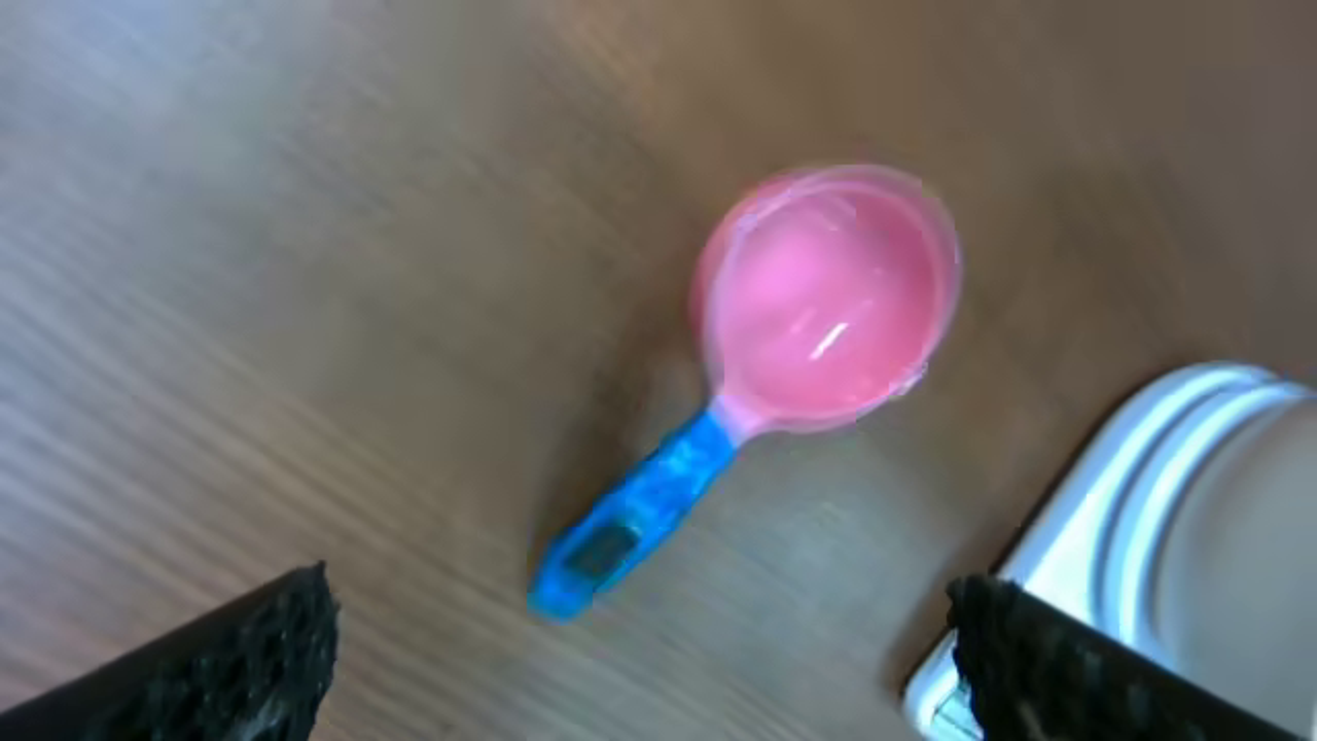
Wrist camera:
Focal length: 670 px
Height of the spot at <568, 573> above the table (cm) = 1.5
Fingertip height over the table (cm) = 11.3
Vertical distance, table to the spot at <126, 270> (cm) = 0.0
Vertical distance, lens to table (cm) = 19.2
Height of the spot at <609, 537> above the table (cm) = 2.2
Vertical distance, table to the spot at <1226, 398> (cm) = 3.5
